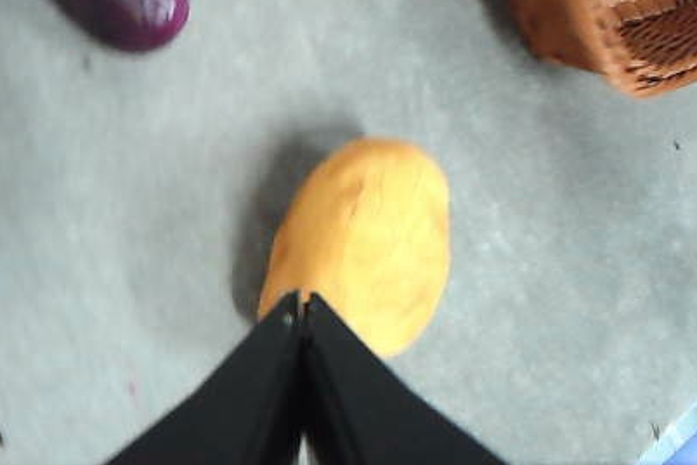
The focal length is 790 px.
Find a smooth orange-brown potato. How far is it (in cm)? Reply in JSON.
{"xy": [359, 236], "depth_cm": 26.0}
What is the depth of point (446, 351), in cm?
33.8
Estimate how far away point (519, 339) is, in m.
0.36
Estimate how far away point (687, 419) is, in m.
0.42
